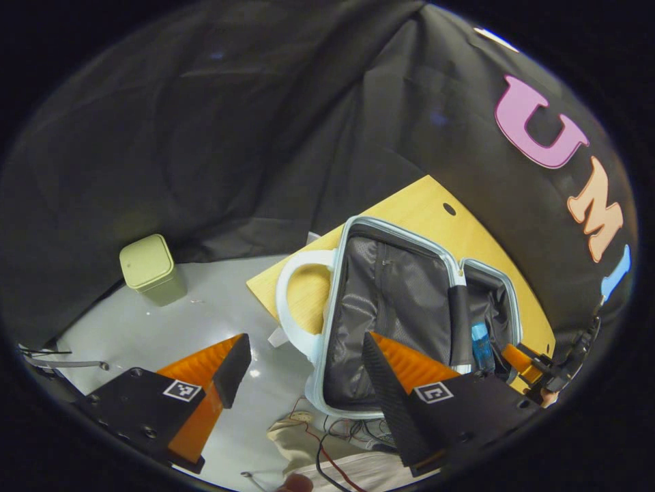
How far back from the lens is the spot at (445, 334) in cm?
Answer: 26.0cm
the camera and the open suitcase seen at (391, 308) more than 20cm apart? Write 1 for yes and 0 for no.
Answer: 1
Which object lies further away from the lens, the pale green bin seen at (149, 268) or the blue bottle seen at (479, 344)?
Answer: The pale green bin
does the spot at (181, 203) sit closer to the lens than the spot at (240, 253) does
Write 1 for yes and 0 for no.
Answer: 1
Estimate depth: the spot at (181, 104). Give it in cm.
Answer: 26.9cm
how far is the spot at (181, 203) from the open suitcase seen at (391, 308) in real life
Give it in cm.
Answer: 62.9cm
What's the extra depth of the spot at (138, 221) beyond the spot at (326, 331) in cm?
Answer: 28.0cm
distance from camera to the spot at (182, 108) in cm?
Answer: 27.9cm
